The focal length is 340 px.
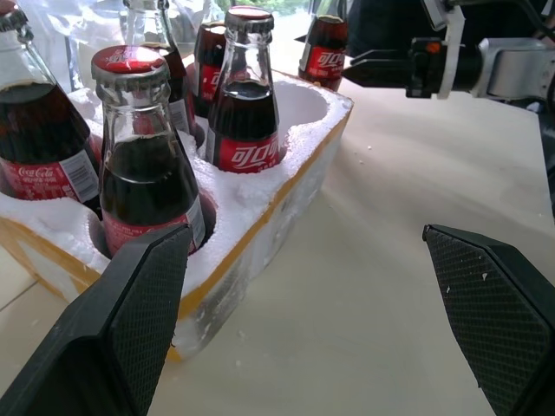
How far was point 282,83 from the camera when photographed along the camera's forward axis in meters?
0.315

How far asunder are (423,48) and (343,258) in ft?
0.753

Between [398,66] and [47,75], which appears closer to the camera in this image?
[47,75]

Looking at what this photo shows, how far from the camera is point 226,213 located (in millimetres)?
192

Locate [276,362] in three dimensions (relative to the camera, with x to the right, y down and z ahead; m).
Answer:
(-0.001, 0.103, 0.227)

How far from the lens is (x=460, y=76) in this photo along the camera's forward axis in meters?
0.346

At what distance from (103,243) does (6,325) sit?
11.7 centimetres

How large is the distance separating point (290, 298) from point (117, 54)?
19.7cm

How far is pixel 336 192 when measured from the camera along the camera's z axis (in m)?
0.363

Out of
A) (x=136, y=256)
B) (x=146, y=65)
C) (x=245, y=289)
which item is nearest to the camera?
(x=136, y=256)

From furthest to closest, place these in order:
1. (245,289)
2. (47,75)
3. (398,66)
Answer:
(398,66)
(245,289)
(47,75)

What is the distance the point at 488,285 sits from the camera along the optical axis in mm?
72

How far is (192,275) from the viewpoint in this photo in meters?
0.163

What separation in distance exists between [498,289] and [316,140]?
199mm

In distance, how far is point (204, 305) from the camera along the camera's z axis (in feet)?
0.572

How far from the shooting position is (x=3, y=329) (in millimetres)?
223

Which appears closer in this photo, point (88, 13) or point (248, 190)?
point (248, 190)

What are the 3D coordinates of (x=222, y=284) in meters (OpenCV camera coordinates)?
(-0.030, 0.041, 0.186)

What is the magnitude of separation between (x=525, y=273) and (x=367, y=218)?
27.4 centimetres

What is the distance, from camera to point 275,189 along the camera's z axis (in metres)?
0.211

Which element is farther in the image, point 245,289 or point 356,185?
point 356,185

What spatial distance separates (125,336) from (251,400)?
0.176 m

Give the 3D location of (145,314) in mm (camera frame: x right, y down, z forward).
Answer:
(-27, 22, 70)
